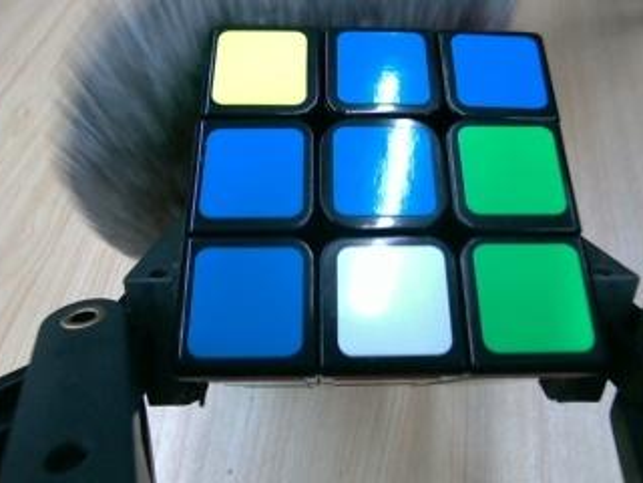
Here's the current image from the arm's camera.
[request] How do the surface at 342,77 and the surface at 39,111 compare, which is closer to the camera? Tell me briefly.
[reply] It's the surface at 342,77.
[request] How do the surface at 288,433 and the surface at 268,55 compare, which is closer to the camera? Tell me briefly.
[reply] It's the surface at 268,55.
[request] What's the distance from my viewpoint to the puzzle cube near 384,202 (inches)? Tell me briefly.
[reply] It's about 3.0 in away.
[request] Tell me how far into the scene the surface at 386,355 sits, measured from the camera. (in inches) Tell me briefly.
[reply] That's 2.6 in.
